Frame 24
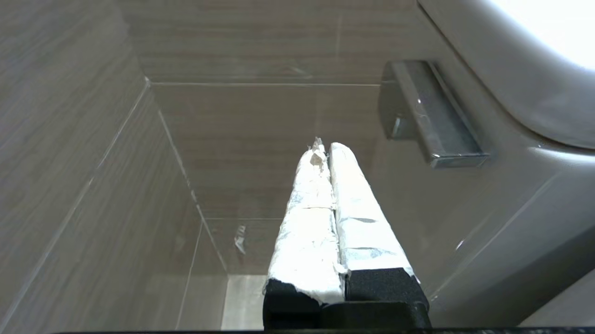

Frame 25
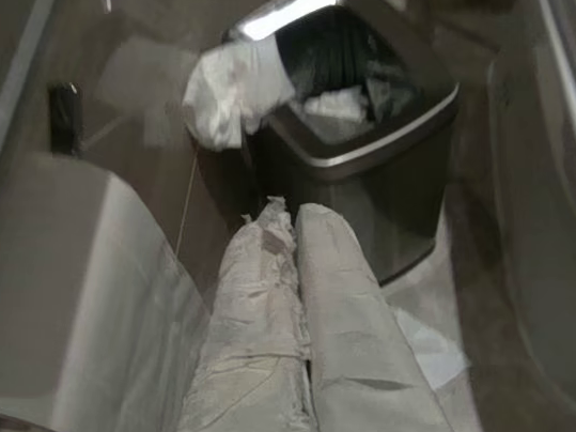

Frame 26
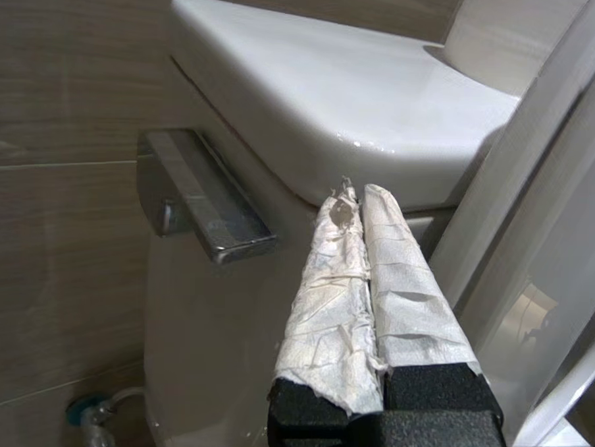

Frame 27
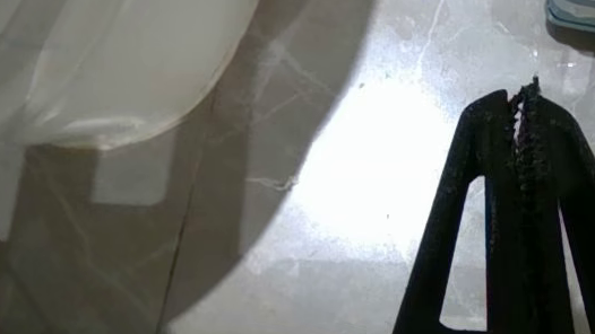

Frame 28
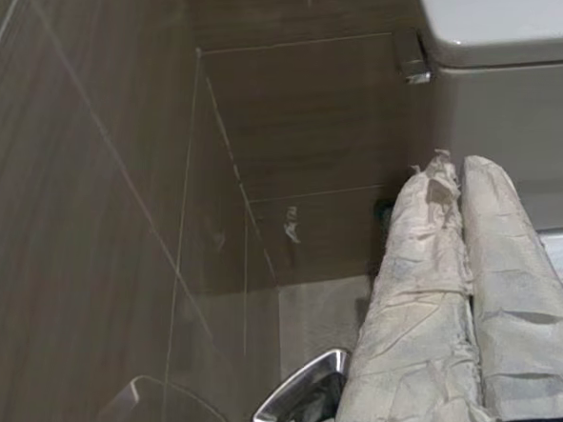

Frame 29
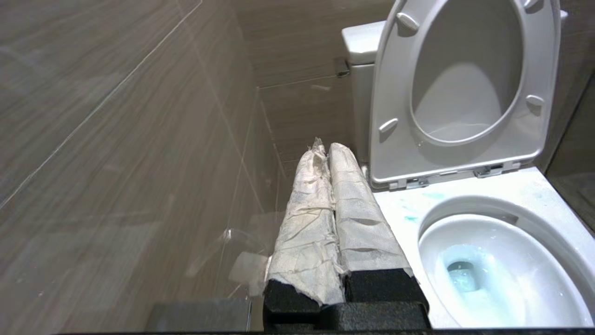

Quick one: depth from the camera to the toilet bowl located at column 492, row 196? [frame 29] About 67.9 cm from the camera.
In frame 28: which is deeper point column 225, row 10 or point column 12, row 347 Farther: point column 225, row 10
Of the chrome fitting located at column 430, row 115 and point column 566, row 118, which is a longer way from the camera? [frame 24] That's the chrome fitting located at column 430, row 115.
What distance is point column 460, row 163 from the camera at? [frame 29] Roughly 70.5 cm.
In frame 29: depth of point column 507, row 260 That's 69.5 cm.
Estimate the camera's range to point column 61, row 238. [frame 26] Close to 40.2 cm.
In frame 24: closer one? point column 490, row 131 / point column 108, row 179 Looks like point column 490, row 131.
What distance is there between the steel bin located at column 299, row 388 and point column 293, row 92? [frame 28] Somewhere around 41.0 cm.
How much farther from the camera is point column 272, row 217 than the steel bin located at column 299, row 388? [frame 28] About 27.8 cm further away.
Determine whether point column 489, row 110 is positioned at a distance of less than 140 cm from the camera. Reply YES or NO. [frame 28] YES
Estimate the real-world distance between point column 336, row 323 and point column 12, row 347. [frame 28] approx 92.2 cm
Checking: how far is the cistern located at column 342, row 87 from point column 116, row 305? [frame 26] It's about 40.9 cm.
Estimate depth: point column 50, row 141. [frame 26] Approximately 34.3 cm.
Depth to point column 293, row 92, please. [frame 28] Point column 293, row 92 sits about 90.0 cm away.
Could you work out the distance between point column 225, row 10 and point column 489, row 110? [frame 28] Just about 37.6 cm.
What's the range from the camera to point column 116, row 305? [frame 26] Somewhere near 49.0 cm.
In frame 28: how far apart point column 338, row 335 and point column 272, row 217 Around 27.3 cm.
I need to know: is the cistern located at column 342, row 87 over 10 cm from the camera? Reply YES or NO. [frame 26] YES
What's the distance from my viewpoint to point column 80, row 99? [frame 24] 25.1 cm from the camera.
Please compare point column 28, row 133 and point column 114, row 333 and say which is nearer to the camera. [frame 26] That's point column 28, row 133.
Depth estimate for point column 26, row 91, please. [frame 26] Close to 31.3 cm.
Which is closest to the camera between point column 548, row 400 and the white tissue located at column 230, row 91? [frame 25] The white tissue located at column 230, row 91 is in front.
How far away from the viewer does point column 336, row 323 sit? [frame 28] The camera is 121.4 cm from point column 336, row 323.
